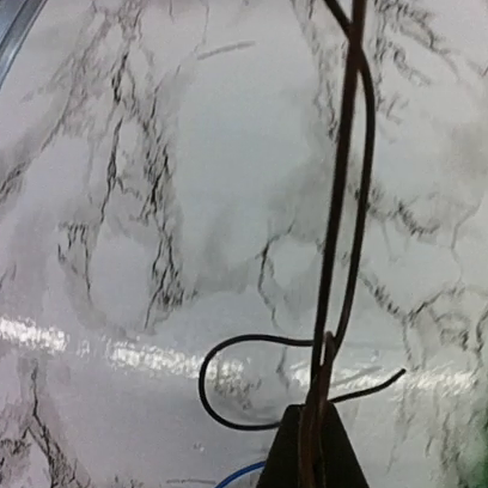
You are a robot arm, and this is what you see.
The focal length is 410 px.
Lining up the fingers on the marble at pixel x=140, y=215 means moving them 2.6 inches left and 0.8 inches up.
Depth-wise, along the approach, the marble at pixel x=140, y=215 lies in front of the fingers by 3.0 inches.
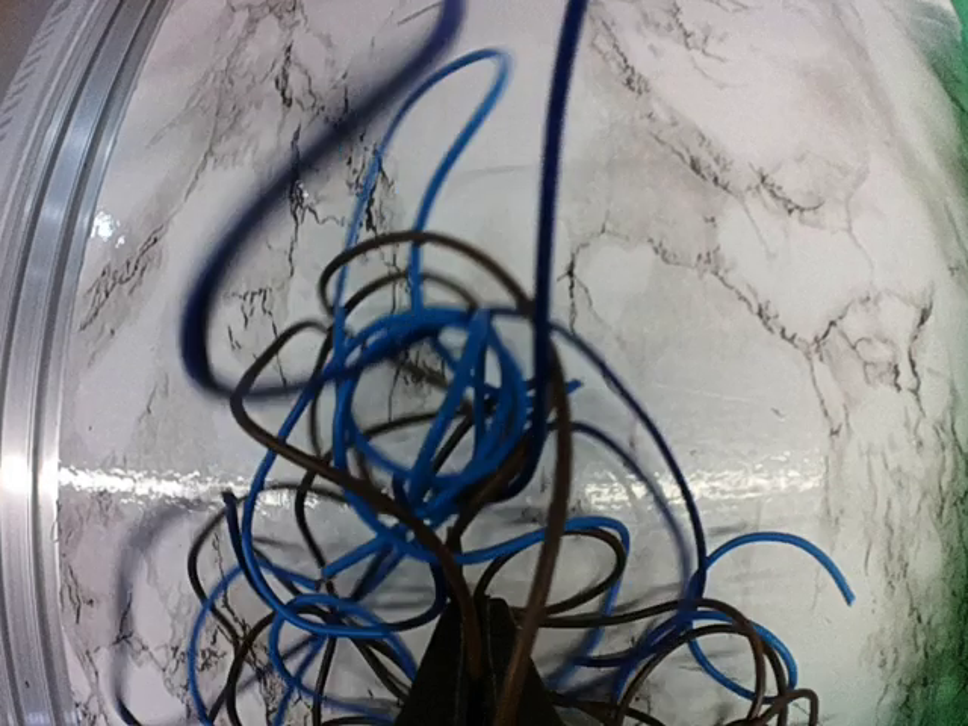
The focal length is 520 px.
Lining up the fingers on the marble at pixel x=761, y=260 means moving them 2.6 inches right and 2.4 inches up.
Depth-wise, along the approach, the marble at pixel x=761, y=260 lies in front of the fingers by 1.8 inches.
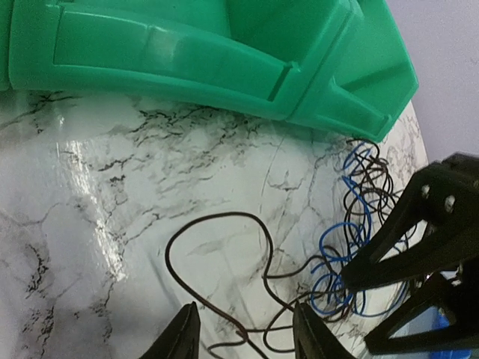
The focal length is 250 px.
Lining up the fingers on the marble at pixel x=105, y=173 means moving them 2.3 inches left and 2.0 inches up.
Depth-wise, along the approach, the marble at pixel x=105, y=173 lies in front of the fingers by 1.0 inches.
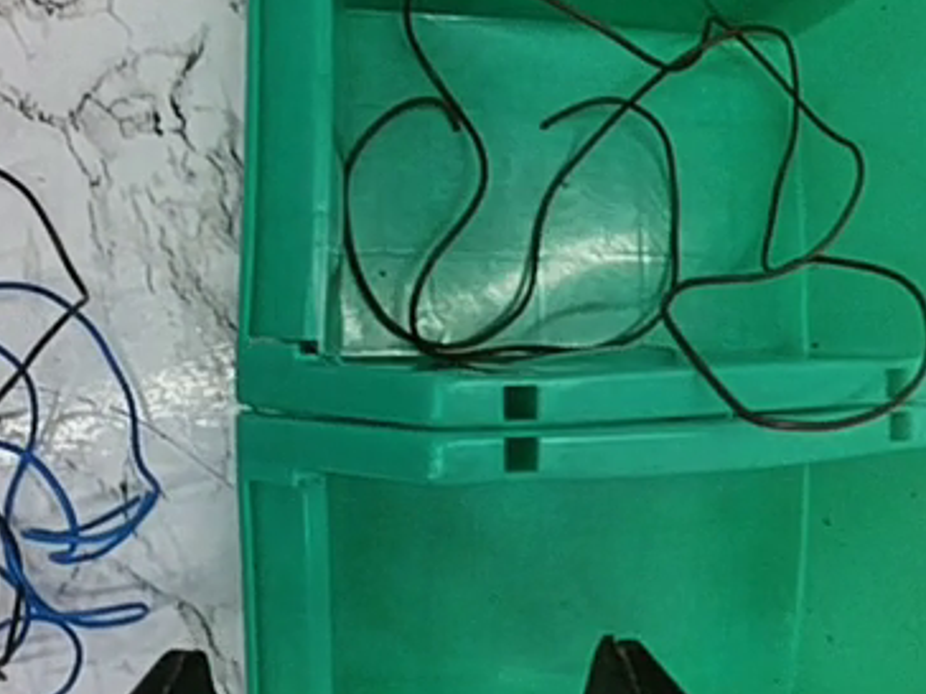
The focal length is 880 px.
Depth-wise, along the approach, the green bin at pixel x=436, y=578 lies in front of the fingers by 4.2 inches.
